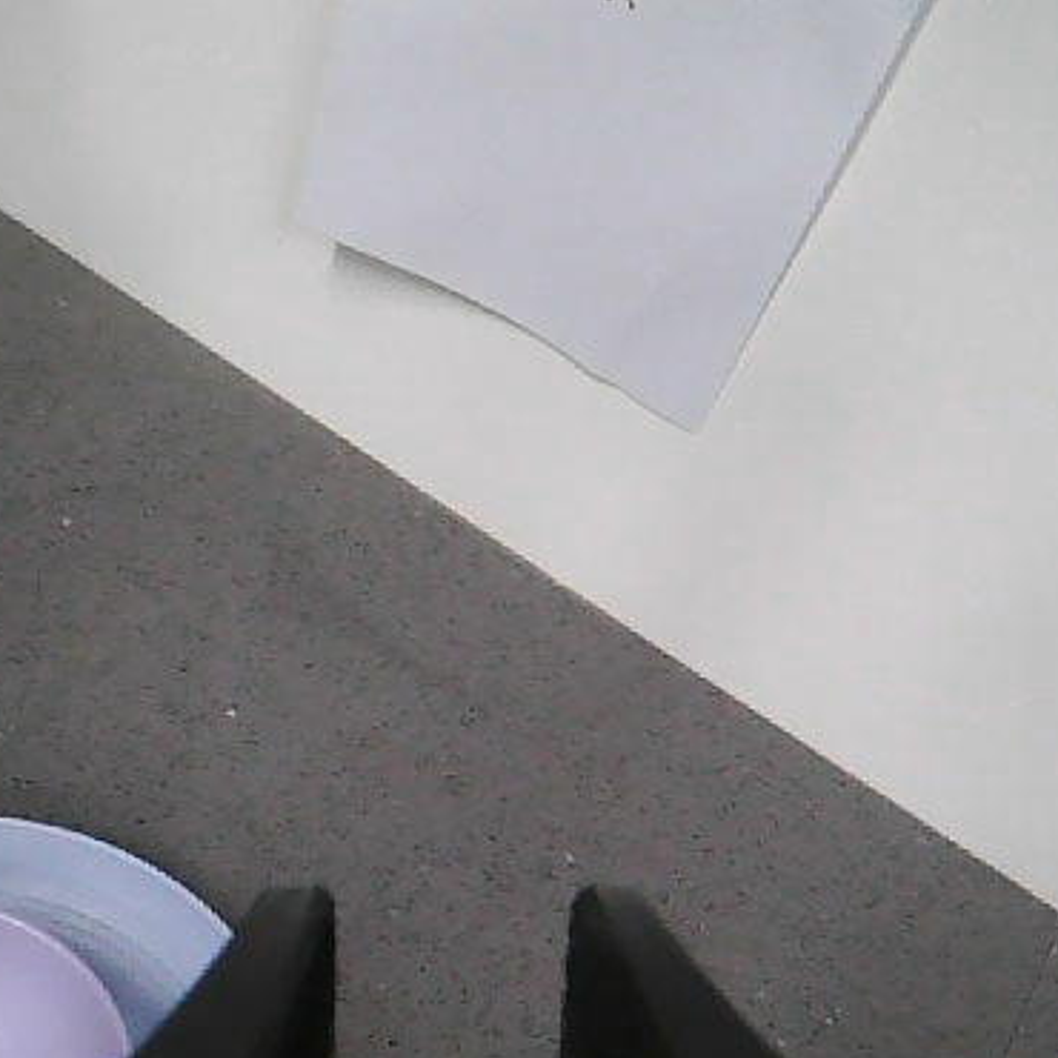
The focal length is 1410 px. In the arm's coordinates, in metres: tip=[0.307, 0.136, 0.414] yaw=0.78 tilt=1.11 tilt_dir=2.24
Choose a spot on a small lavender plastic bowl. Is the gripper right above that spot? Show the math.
Small lavender plastic bowl: at (24, 953)
Where the gripper would land: below the image
Offset right in the image ≈ -0.067 m
Offset up in the image ≈ 0.177 m
Image right, in the arm's axes = (cos(yaw), sin(yaw)) = (cos(0.78), sin(0.78)) = (0.711, 0.703)
Image up, in the arm's axes = (-sin(yaw), cos(yaw)) = (-0.703, 0.711)
Move = offset right × image right + offset up × image up = -0.067 × (0.711, 0.703) + 0.177 × (-0.703, 0.711) = (-0.172, 0.079) m
Goal = tip + move = (0.307, 0.136) + (-0.172, 0.079) = (0.135, 0.215) m
Length of the move = √((-0.172)² + 0.079²) = 0.189 m
Lined up (within 0.02 m)? 0.189 ≥ 0.02, so no
